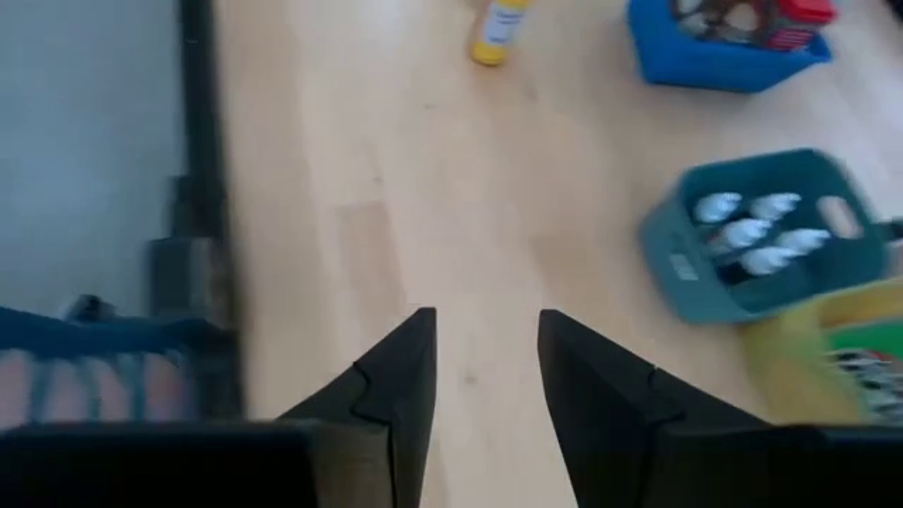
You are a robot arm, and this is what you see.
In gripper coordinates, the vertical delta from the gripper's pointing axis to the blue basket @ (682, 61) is 0.070 m up.
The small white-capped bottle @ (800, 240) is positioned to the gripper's right.
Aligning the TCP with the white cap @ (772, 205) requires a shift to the right.
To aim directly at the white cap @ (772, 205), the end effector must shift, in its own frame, down.
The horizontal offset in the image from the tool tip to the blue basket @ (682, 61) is 0.176 m right.
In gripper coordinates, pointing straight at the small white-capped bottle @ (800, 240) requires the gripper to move down.
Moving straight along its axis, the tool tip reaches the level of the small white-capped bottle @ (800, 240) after 0.208 m.
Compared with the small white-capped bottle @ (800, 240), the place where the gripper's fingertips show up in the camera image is lower.
